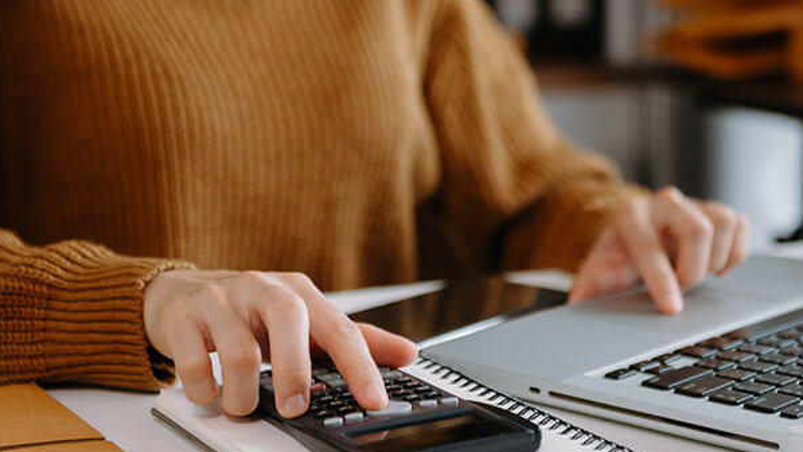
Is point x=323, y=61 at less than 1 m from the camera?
no
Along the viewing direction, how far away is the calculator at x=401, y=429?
approx. 0.859 m
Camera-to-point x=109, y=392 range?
approx. 0.997 m
